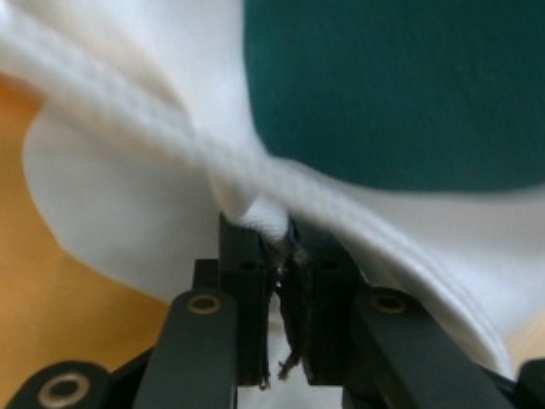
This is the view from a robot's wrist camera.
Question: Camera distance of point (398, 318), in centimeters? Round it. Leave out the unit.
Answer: 7

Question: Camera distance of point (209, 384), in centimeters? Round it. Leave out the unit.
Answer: 5

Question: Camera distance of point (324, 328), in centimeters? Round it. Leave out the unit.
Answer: 8

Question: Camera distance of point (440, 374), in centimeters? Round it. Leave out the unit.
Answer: 6

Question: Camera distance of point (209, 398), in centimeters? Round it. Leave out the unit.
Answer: 5

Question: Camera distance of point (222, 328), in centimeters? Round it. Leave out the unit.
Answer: 6

